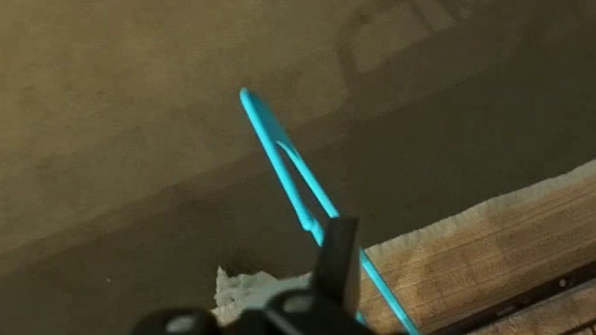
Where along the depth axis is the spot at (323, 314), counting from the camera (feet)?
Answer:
0.4 feet.
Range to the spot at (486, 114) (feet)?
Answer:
4.4 feet.
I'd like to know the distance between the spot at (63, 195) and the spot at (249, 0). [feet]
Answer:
2.0 feet.
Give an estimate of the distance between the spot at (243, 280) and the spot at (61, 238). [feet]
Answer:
1.4 feet.
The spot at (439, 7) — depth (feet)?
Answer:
4.5 feet.
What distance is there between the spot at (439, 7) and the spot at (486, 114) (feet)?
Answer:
0.8 feet.
